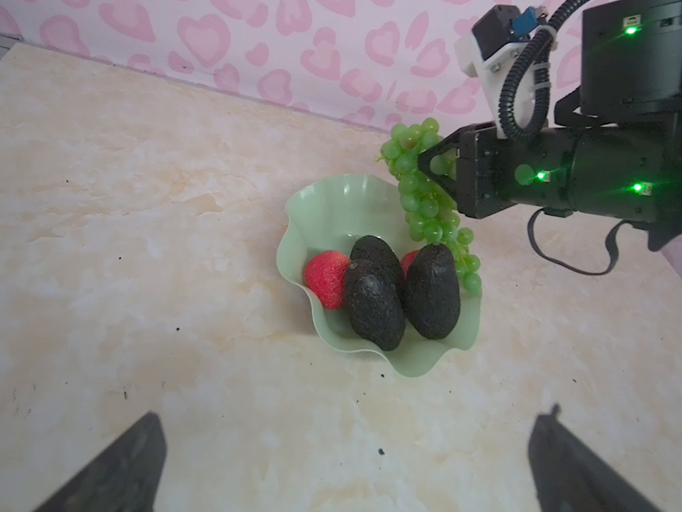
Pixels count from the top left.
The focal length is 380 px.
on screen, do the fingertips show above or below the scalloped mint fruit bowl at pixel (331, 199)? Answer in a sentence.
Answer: In the picture, the fingertips are below the scalloped mint fruit bowl at pixel (331, 199).
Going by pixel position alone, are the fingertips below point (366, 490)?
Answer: No.
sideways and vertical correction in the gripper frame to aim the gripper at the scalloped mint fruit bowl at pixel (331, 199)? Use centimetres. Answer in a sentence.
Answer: The gripper should go 1.0 cm to the left and 8.8 cm down.
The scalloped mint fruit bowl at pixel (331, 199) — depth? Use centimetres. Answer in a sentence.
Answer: It's roughly 43.8 cm from the lens.
